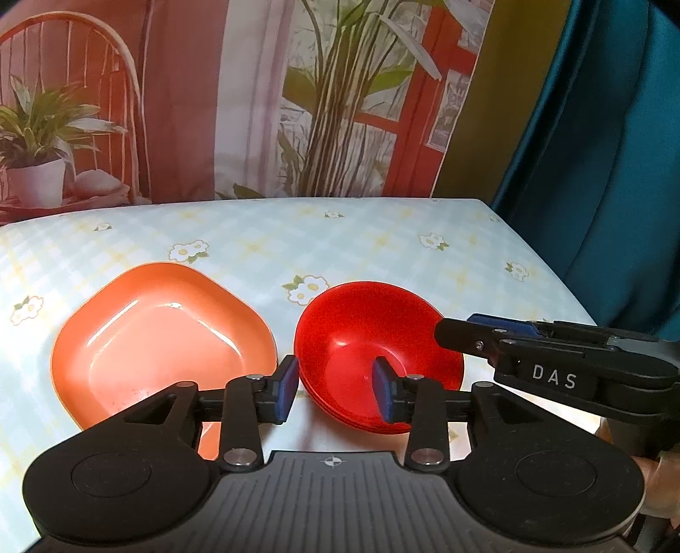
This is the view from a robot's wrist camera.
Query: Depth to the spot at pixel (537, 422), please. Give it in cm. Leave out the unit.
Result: 6.5
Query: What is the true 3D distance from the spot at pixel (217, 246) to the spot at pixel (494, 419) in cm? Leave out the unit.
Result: 29.7
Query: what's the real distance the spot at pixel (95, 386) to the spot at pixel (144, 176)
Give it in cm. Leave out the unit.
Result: 34.5
